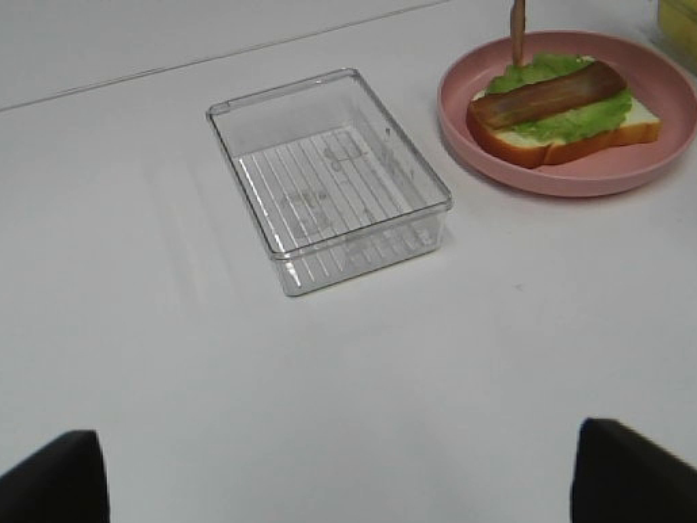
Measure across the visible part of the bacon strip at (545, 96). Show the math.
True size ≈ 12.7 cm
Endpoints: (477, 117), (618, 74)
Apparent size = √((618 - 477)² + (117 - 74)²) = 147 px
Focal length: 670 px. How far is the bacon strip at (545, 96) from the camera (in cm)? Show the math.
Depth = focal length × true size / apparent size = 670 × 12.7 / 147 = 57.9 cm
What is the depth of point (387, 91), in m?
0.63
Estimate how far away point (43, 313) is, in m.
0.48
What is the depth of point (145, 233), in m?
0.52
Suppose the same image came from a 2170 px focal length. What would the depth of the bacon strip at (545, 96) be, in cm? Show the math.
Depth = focal length × true size / apparent size = 2170 × 12.7 / 147 = 187.5 cm
